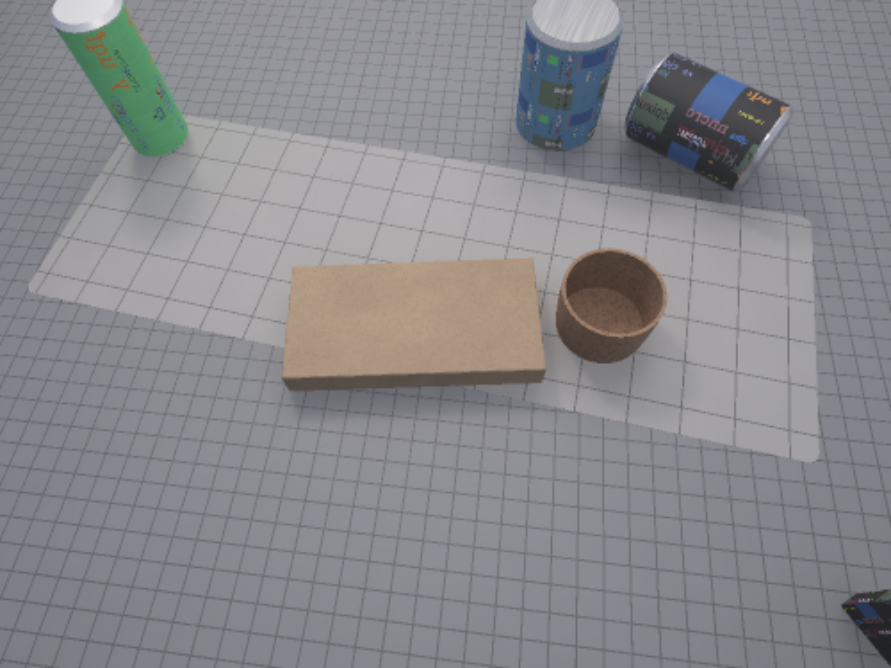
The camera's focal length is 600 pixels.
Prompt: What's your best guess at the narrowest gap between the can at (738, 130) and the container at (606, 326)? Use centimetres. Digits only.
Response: 12.1

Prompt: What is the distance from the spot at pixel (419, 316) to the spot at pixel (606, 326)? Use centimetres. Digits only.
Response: 14.3

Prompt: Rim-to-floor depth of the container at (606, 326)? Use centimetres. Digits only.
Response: 4.5

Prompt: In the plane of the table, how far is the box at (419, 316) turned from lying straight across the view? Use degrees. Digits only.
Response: 2

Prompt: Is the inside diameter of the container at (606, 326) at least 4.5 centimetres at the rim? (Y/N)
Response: Y

